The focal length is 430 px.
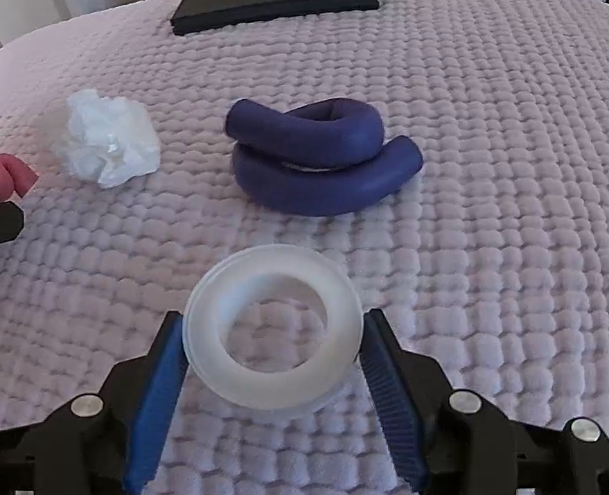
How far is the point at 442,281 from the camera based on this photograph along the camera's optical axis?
0.167 m

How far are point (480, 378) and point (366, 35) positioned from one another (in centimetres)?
24.5

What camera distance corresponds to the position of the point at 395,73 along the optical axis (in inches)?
9.90

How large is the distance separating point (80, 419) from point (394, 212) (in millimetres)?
154

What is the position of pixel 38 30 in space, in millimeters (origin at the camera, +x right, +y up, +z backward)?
(-333, 273, -416)

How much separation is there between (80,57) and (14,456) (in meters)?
0.383

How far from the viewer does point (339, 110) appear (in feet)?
0.607

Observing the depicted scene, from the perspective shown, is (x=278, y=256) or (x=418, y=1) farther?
(x=418, y=1)

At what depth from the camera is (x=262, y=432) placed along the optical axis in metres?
0.141

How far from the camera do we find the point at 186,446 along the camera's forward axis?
140 millimetres

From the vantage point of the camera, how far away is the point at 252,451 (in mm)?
138

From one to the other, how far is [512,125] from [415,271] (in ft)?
0.375

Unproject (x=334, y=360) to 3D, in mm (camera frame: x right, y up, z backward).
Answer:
(9, -32, -120)

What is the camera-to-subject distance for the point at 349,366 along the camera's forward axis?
119 mm

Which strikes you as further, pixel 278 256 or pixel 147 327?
pixel 147 327

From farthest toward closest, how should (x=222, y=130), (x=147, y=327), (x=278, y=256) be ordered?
1. (x=222, y=130)
2. (x=147, y=327)
3. (x=278, y=256)

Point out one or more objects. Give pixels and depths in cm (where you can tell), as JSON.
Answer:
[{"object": "white ring", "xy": [274, 334]}, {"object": "coiled purple roller", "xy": [319, 157], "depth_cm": 17.3}]

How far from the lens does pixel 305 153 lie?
17.2 cm
